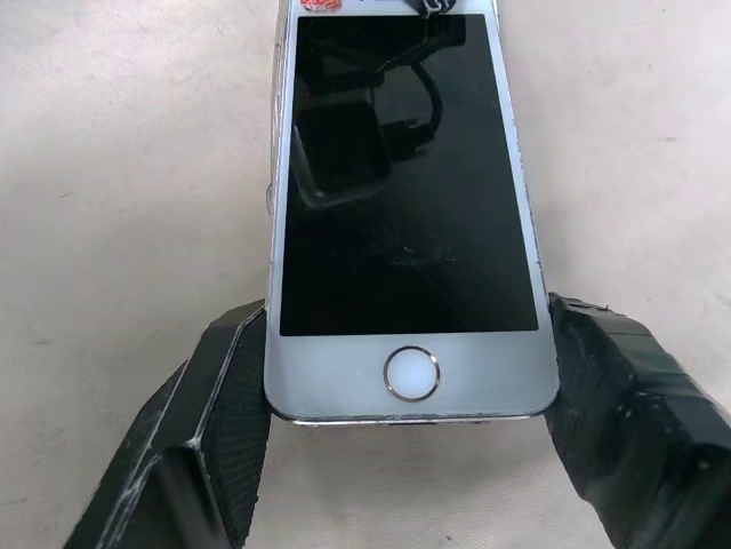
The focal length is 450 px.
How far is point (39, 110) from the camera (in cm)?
11.9
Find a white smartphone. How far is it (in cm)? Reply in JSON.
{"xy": [363, 331], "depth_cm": 8.5}
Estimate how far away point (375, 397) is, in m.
0.082
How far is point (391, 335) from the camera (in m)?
0.085
